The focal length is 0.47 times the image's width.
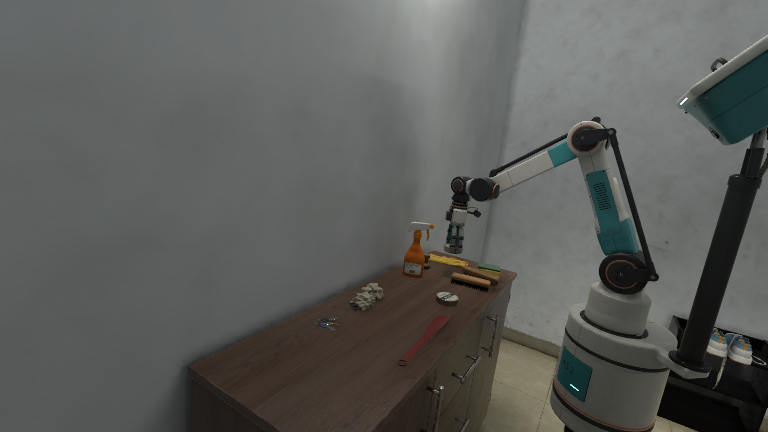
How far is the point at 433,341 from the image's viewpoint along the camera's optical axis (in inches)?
40.28

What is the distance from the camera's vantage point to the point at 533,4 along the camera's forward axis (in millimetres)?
2394

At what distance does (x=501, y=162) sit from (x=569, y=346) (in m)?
1.66

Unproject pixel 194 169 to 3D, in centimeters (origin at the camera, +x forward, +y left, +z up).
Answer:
(74.7, 38.2, 9.4)

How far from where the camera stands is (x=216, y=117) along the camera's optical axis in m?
0.77

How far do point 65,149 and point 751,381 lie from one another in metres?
3.04

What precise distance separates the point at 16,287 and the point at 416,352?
0.79 meters

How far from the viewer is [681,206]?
2117mm

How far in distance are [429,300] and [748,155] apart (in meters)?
0.93

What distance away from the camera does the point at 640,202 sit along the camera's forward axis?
2217 millimetres

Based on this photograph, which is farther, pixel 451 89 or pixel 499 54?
pixel 499 54

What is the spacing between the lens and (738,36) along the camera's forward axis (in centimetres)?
191.3

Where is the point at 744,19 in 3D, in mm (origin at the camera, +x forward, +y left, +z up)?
(1894, -1844, 1005)

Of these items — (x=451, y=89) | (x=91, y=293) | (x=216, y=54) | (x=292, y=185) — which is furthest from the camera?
(x=451, y=89)

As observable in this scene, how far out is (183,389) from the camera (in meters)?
0.83

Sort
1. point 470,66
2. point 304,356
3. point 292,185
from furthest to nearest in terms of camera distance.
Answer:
point 470,66 > point 292,185 > point 304,356

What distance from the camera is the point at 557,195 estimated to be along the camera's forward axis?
2.45 meters

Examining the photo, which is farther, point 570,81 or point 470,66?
point 570,81

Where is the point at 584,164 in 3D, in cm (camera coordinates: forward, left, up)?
(114.3, -61.8, 15.9)

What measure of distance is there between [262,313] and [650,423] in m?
1.17

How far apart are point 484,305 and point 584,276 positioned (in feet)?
4.86

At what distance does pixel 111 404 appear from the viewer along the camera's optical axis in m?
0.70
